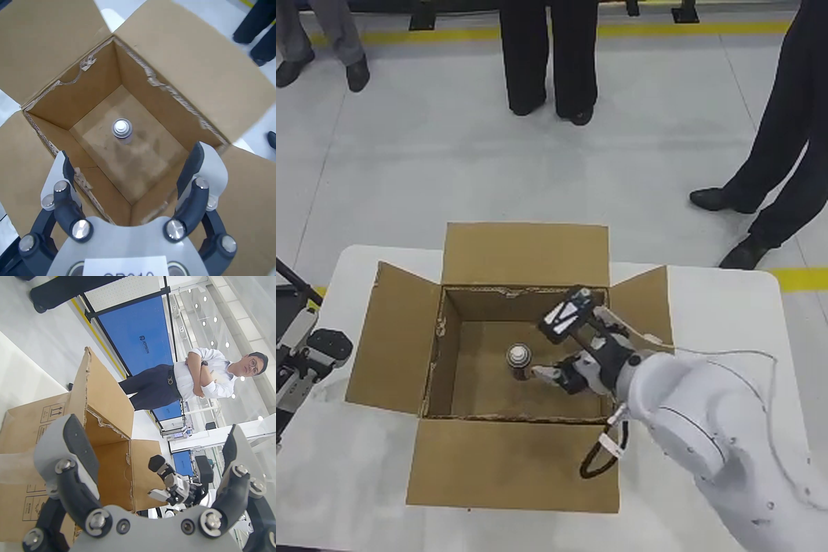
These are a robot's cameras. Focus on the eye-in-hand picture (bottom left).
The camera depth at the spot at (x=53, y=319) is 1.54 m.
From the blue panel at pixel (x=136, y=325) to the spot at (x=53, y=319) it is 1.24 m.
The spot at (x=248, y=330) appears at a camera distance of 3.96 m.
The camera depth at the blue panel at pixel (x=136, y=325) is 2.38 m.
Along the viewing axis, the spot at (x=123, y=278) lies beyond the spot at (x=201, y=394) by 0.62 m.
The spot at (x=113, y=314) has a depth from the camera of 2.24 m.
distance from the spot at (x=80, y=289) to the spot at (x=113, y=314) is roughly 1.10 m
